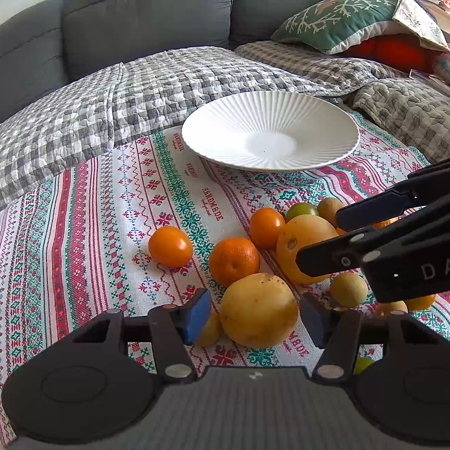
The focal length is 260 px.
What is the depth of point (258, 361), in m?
0.162
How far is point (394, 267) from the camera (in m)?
0.077
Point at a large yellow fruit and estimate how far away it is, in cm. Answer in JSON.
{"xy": [259, 311], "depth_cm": 15.0}
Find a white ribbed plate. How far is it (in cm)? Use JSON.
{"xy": [259, 130], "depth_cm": 33.4}
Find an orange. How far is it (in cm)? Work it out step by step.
Location: (234, 258)
Endpoints: (210, 270), (256, 248)
Size in the image = √((256 − 210)² + (270 − 248)²) = 51 px
True size ≈ 3.7 cm
Depth = focal length × true size / size in the image = 260 × 3.7 / 51 = 18.9 cm
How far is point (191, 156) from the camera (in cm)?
31.2
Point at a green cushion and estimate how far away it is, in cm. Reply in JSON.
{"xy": [331, 25], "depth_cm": 41.2}
